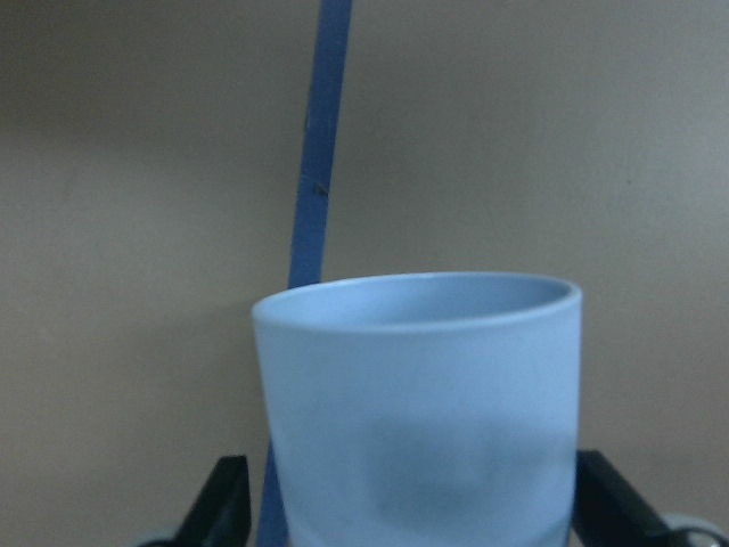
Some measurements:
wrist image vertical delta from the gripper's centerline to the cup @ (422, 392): up: 1.2 inches
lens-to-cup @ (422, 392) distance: 5.1 inches
